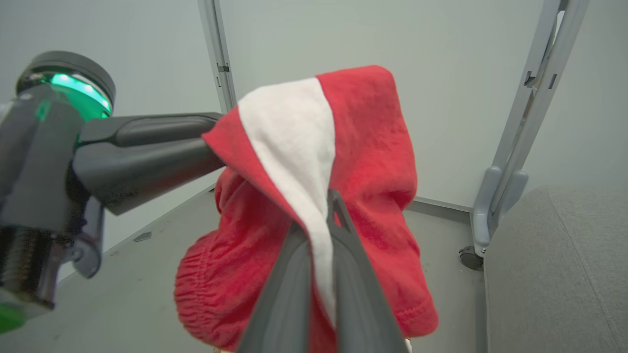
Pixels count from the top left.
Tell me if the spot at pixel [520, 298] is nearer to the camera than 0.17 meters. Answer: no
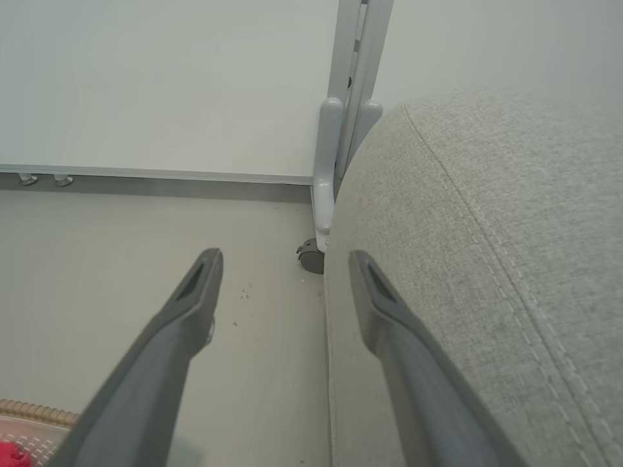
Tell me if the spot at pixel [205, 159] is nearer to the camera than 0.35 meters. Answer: no
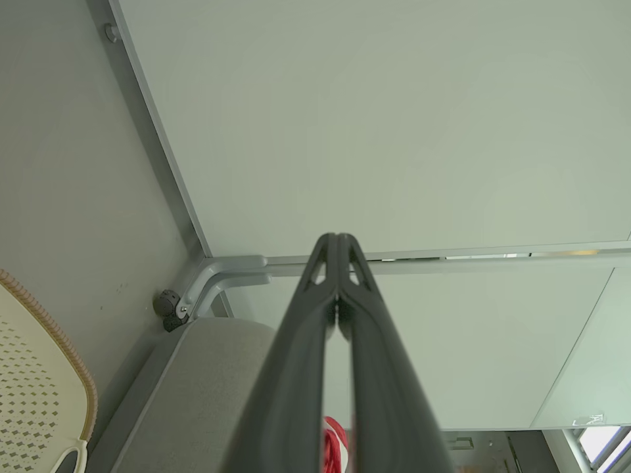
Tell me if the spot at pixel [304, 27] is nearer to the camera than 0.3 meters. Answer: no
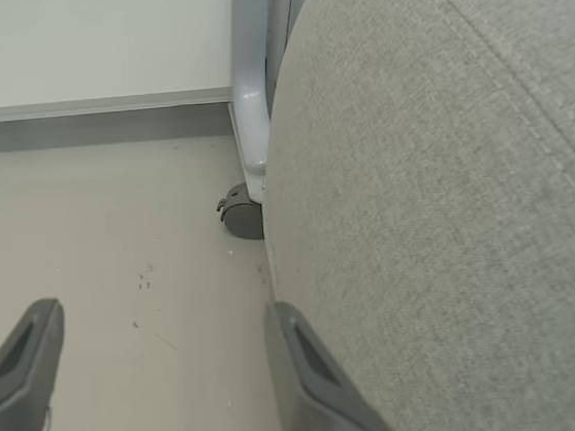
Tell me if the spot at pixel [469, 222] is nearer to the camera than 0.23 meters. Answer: yes
